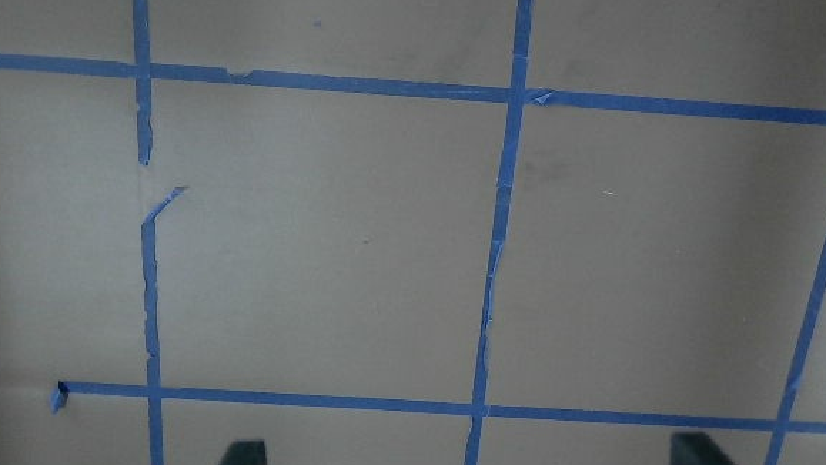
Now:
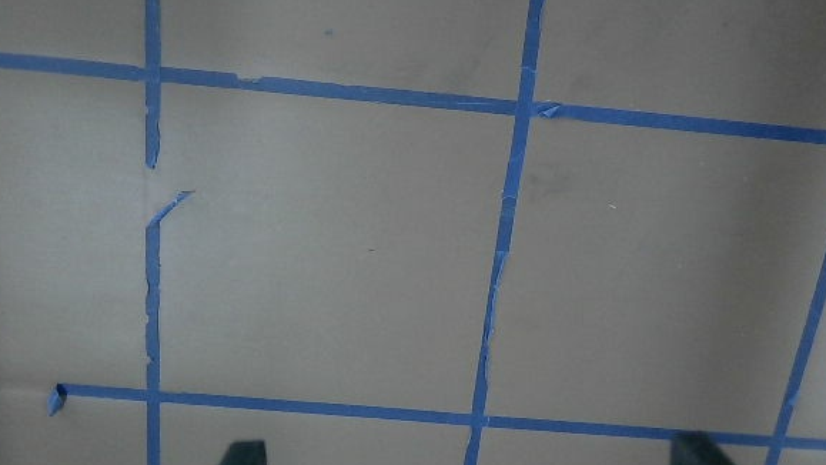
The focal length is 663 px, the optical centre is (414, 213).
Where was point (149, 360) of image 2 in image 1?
[148, 356]
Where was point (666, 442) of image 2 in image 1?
[669, 428]
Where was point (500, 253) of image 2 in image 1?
[496, 242]
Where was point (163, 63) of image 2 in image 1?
[152, 59]
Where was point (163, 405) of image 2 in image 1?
[164, 401]
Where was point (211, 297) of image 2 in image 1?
[209, 292]
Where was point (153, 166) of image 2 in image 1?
[146, 162]
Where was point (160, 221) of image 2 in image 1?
[155, 218]
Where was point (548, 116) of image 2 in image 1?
[541, 103]
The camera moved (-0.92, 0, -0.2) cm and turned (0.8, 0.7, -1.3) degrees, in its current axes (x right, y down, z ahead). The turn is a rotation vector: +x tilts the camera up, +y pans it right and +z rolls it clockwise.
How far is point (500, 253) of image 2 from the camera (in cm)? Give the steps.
Match in image 1: (496, 242)
Lens distortion: small
With the camera's turn undone = (496, 242) rotated by (-0.8, -0.7, 1.3) degrees = (487, 253)
Shift in x = 487 - 500 = -13 px
Pixels from centre = 487 - 414 = 73 px
Depth = (focal length * move right - pixels from centre * move ahead) / shift = (663 * (-0.92) - 73 * (-0.2)) / (-13) = (-609.96 - (-14.6)) / (-13) = -595.36 / (-13) = 45.8 cm
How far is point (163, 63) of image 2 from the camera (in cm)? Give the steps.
Match in image 1: (152, 59)
Lens distortion: small
With the camera's turn undone = (152, 59) rotated by (-0.8, -0.7, 1.3) degrees = (147, 62)
Shift in x = 147 - 163 = -16 px
Pixels from centre = 147 - 414 = -267 px
Depth = (focal length * move right - pixels from centre * move ahead) / shift = (663 * (-0.92) - (-267) * (-0.2)) / (-16) = (-609.96 - 53.4) / (-16) = -663.36 / (-16) = 41.5 cm
